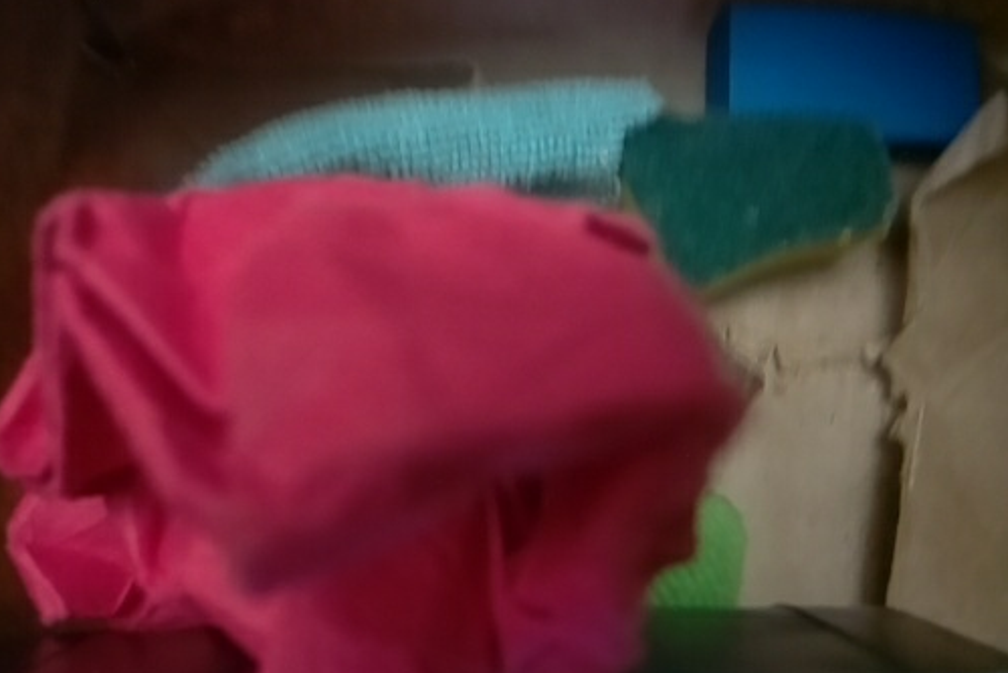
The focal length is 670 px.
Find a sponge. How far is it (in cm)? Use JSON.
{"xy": [744, 197], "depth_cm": 14.0}
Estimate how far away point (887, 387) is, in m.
0.16
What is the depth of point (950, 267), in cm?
15.6
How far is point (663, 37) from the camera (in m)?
0.17
